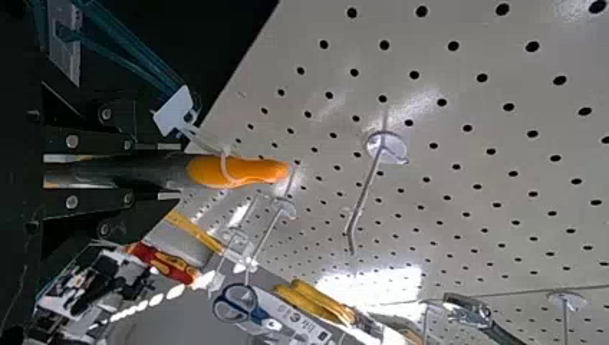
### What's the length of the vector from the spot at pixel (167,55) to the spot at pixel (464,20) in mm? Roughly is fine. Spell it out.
Two hundred forty-nine millimetres

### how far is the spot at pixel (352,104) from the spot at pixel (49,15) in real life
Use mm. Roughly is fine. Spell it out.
Two hundred forty millimetres

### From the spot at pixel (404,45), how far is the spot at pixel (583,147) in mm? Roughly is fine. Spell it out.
One hundred thirty-nine millimetres

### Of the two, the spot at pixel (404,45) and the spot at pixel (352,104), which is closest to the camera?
The spot at pixel (404,45)

